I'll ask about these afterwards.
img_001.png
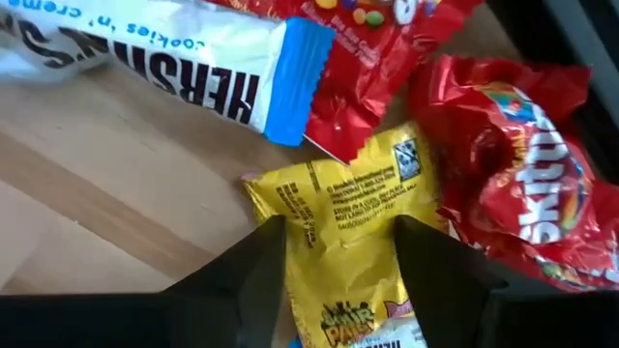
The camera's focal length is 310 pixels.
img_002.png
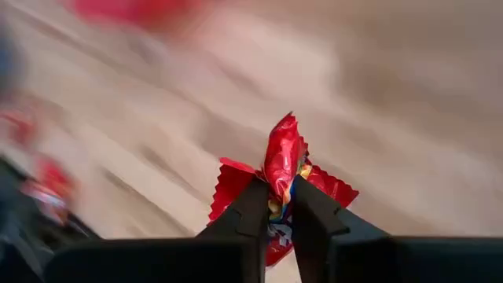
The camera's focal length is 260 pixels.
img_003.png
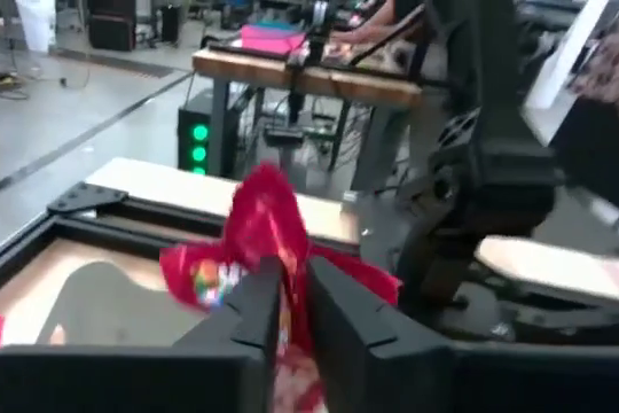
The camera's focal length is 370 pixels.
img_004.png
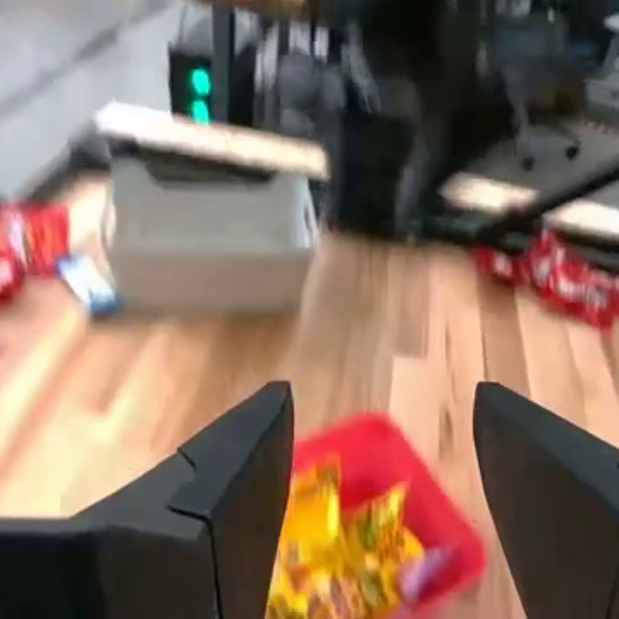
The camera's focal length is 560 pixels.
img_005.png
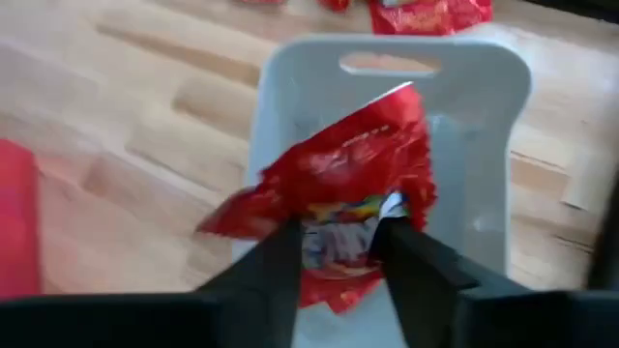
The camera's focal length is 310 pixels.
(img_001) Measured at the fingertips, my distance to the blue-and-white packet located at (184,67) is 7.1 centimeters.
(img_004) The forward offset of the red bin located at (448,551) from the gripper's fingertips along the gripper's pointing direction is 18.4 centimeters.
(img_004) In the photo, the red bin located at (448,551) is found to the right of the gripper.
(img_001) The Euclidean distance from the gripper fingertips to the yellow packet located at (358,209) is 1.6 centimeters.
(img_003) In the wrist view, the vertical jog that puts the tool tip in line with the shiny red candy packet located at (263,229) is 1.2 centimeters up.
